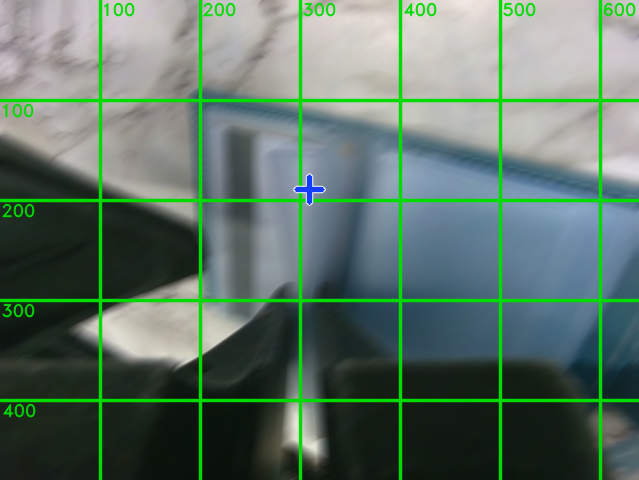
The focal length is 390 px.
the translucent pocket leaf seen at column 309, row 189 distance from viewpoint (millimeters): 135
